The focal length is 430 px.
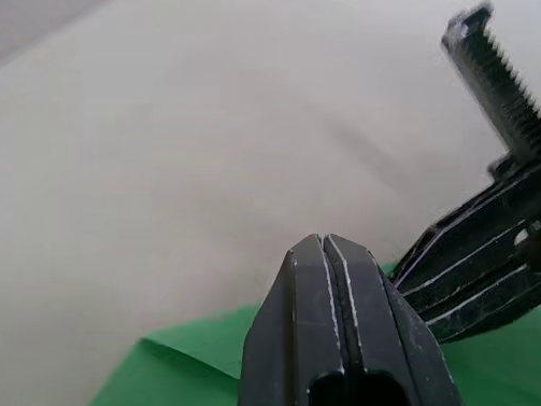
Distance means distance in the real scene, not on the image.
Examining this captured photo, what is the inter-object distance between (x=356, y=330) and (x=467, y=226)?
0.199ft

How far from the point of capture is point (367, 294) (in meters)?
0.067

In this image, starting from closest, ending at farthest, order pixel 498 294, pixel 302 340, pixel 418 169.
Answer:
pixel 302 340
pixel 498 294
pixel 418 169

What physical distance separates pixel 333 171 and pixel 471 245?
0.264 ft

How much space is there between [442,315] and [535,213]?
3.4 centimetres

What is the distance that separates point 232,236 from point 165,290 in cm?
3.0

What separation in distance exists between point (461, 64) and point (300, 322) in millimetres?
107

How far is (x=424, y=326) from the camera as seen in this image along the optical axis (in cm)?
6.4

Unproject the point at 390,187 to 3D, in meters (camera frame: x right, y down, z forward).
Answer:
(0.051, -0.006, 0.178)

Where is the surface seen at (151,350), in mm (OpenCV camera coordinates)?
(-33, 40, 115)

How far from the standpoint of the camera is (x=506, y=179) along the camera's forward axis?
0.365 feet

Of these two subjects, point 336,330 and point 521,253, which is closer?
point 336,330

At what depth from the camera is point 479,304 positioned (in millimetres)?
104

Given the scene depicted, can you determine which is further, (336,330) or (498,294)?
(498,294)

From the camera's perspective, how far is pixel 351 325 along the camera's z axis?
61 mm

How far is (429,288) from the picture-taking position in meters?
0.107

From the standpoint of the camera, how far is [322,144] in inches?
7.42

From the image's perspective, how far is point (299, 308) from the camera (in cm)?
6.4

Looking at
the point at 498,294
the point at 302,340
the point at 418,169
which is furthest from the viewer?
the point at 418,169

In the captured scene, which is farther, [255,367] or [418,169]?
[418,169]

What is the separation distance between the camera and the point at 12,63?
7.39 inches

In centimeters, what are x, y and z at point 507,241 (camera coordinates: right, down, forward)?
(6.0, 1.0, 10.4)
